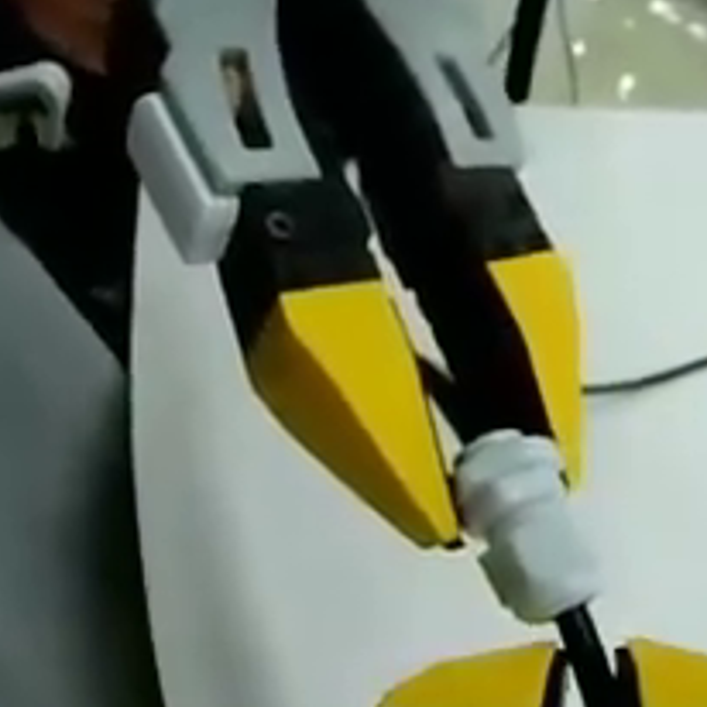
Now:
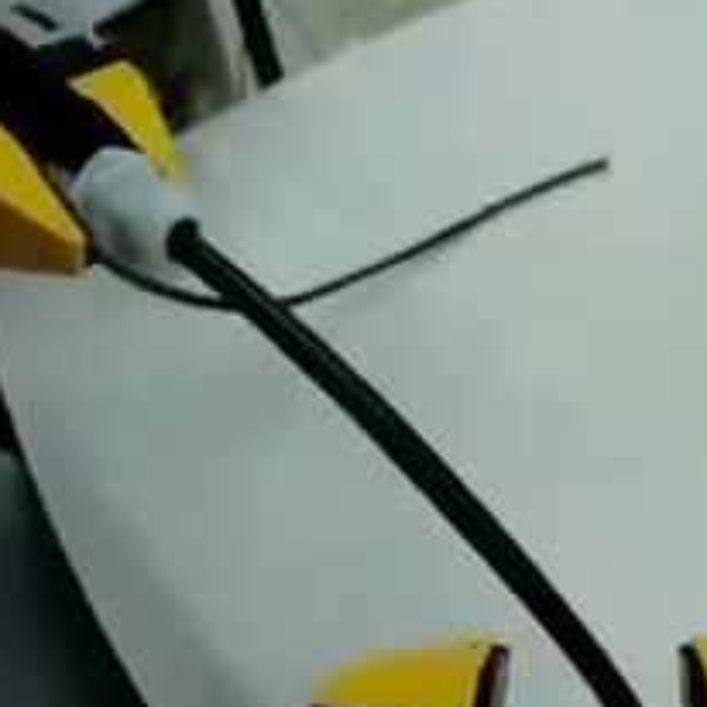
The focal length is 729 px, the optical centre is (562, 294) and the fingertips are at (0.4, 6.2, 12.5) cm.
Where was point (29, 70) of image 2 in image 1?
[438, 194]
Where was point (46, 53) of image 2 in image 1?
[468, 179]
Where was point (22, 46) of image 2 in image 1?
[441, 148]
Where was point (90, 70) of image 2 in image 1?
[516, 250]
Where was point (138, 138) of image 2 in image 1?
[550, 405]
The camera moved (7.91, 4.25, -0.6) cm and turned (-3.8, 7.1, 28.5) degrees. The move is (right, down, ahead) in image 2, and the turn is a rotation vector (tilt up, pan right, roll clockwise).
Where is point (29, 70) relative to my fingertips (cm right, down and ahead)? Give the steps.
Match in image 1: (438, 194)
Lens distortion: too large to triangulate
Depth ≈ 13.9 cm
Right of the camera ≈ -13.3 cm
Down from the camera ≈ -5.6 cm
From the fingertips = (right, down, depth) − fingertips = (-13.3, -5.6, 13.9) − (0.4, 6.2, 12.5) = (-13.7, -11.8, 1.4) cm
Between the fingers? no
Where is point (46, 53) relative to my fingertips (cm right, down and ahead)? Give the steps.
Match in image 1: (468, 179)
Lens distortion: too large to triangulate
Depth ≈ 14.4 cm
Right of the camera ≈ -13.2 cm
Down from the camera ≈ -6.2 cm
From the fingertips = (right, down, depth) − fingertips = (-13.2, -6.2, 14.4) − (0.4, 6.2, 12.5) = (-13.6, -12.4, 1.9) cm
Between the fingers? no
